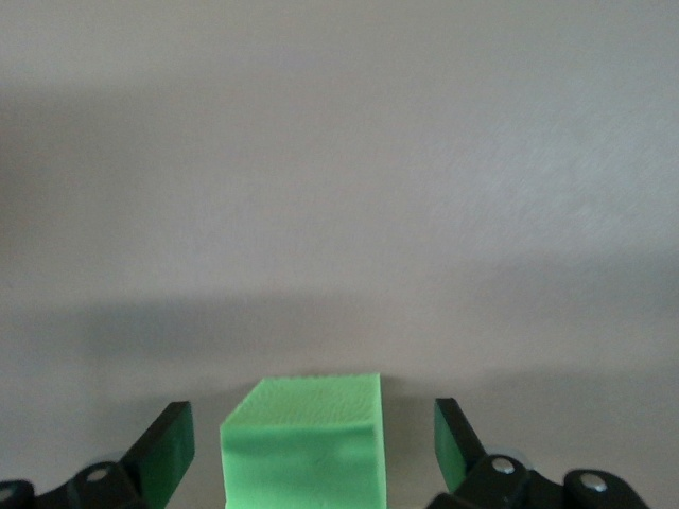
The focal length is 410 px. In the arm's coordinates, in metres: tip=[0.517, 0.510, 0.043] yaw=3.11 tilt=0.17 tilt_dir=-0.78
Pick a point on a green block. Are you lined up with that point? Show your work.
Green block: pixel (301, 439)
Going straight down, the gripper lands at: (315, 405)
Offset right in the image: about -0.001 m
Offset up in the image: about -0.004 m
Image right, in the arm's axes = (cos(yaw), sin(yaw)) = (cos(3.11), sin(3.11)) = (-1.000, 0.032)
Image up, in the arm's axes = (-sin(yaw), cos(yaw)) = (-0.032, -1.000)
Move = offset right * image right + offset up * image up = -0.001 * (-1.000, 0.032) + (-0.004) * (-0.032, -1.000) = (0.001, 0.004) m
Goal = tip + move = (0.517, 0.510) + (0.001, 0.004) = (0.518, 0.514) m
Distance to move = sqrt(0.001^2 + 0.004^2) = 0.004 m
Lined up (within 0.02 m)? 0.004 < 0.02, so yes
